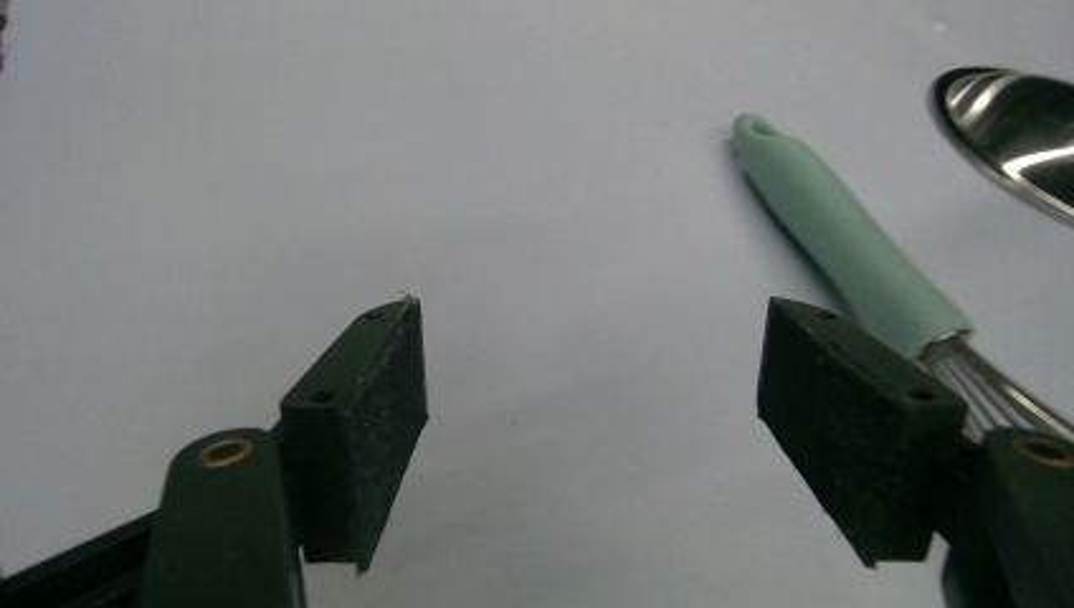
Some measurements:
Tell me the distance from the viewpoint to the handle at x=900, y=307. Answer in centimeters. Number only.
17.3

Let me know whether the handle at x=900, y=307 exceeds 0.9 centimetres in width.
Yes

